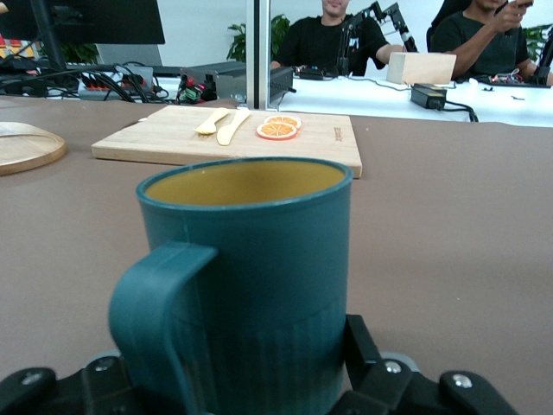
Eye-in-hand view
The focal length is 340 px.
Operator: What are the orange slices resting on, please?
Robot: A wooden cutting board
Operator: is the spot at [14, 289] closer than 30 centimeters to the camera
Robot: Yep
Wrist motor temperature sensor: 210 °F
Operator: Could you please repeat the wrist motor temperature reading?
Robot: The wrist motor temperature reading is 210 °F.
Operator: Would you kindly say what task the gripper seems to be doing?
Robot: The gripper seems to be grasping or picking up a teal mug.
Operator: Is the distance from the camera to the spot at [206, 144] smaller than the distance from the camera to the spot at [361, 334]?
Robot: Nope
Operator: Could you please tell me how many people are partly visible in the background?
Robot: Two people
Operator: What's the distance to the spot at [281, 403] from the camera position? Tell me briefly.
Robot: Measured from the camera, the spot at [281, 403] is 11.6 centimeters away.
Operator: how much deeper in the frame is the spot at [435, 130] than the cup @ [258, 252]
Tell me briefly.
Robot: Relative to the cup @ [258, 252], the spot at [435, 130] is further back by 47.9 centimeters.
